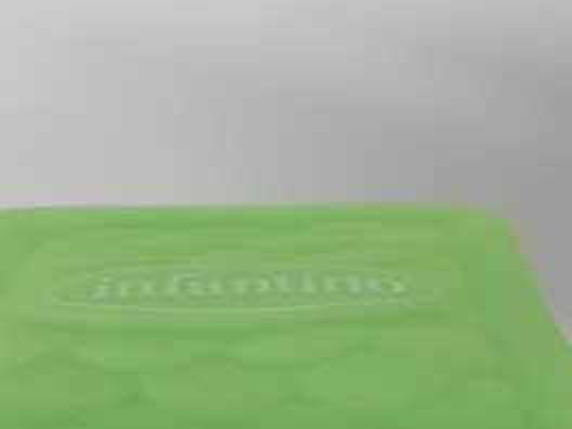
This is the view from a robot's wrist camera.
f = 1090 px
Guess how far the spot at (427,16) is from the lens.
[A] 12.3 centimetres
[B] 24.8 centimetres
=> [B] 24.8 centimetres
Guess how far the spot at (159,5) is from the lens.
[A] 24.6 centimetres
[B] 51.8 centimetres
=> [A] 24.6 centimetres
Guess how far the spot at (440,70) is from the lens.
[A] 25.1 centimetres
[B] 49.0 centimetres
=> [A] 25.1 centimetres
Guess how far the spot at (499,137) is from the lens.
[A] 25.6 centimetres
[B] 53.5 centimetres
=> [A] 25.6 centimetres
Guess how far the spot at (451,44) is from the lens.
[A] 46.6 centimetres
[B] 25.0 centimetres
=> [B] 25.0 centimetres
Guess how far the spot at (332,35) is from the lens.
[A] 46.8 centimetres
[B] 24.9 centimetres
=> [B] 24.9 centimetres
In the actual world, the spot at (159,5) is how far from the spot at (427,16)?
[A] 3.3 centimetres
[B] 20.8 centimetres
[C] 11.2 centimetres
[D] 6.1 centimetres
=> [D] 6.1 centimetres
